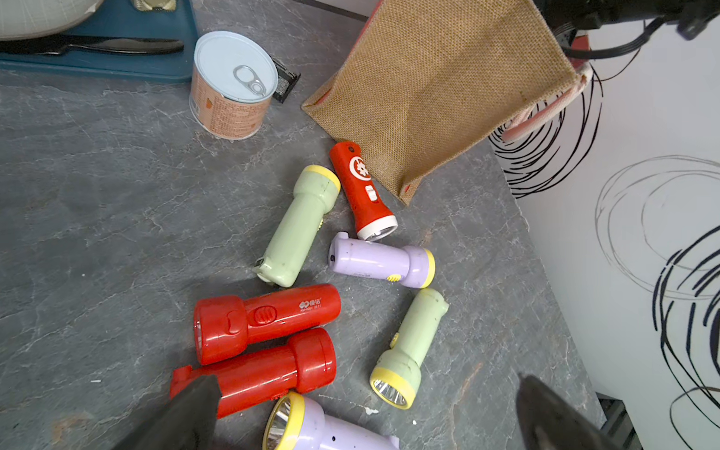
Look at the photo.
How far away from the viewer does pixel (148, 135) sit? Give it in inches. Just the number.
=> 11.5
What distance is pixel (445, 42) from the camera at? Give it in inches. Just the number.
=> 11.7
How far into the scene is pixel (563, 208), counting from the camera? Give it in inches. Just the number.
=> 22.5
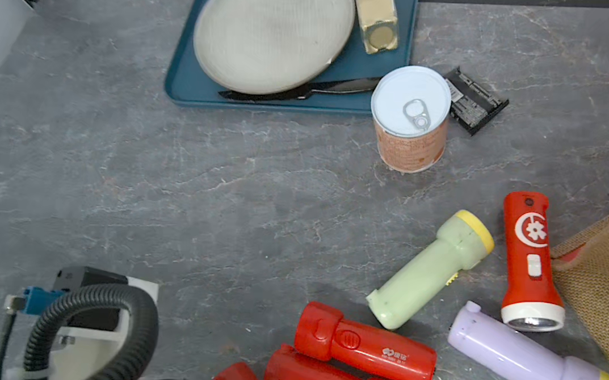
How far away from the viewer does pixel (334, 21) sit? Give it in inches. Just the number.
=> 19.4
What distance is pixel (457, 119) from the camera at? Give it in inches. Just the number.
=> 15.8
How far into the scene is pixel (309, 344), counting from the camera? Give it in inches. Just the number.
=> 12.3
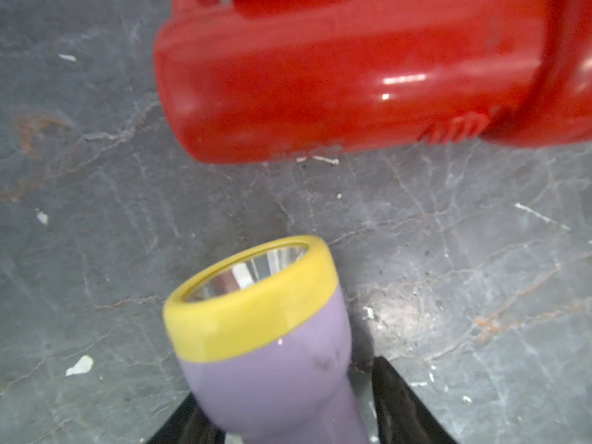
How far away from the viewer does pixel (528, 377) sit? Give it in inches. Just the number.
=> 3.9
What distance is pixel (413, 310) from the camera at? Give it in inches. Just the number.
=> 3.8
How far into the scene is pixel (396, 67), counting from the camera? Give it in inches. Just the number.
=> 2.1
